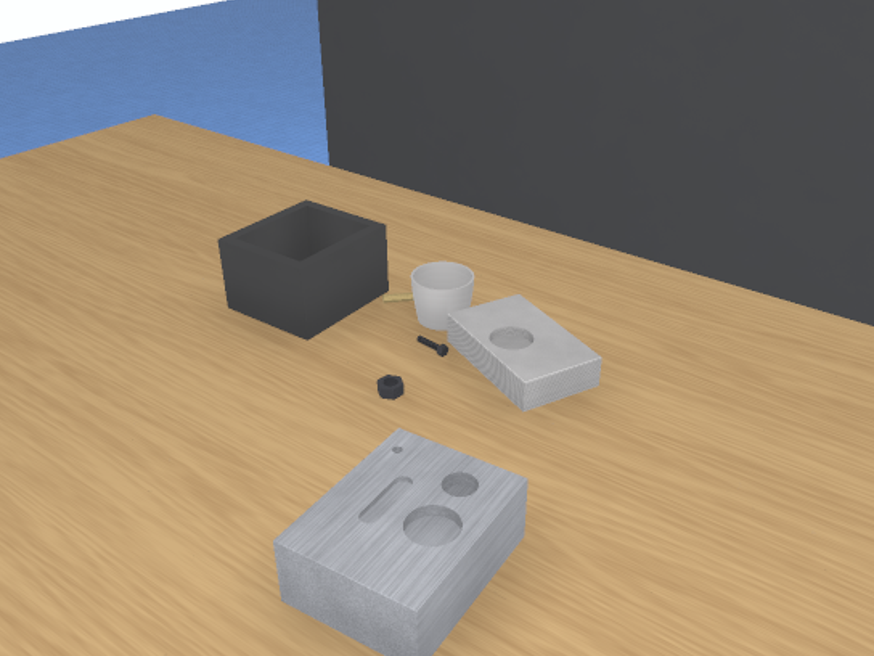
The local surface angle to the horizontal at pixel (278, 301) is 90°.
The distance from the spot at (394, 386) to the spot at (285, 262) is 12 cm.
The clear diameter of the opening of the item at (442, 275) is 4 cm.
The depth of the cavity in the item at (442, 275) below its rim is 3 cm.
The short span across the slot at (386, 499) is 1 cm.
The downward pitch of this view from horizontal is 31°.
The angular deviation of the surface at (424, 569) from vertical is 90°.
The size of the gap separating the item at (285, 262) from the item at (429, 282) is 4 cm.
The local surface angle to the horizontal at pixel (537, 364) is 0°.
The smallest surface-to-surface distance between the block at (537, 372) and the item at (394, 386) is 6 cm.
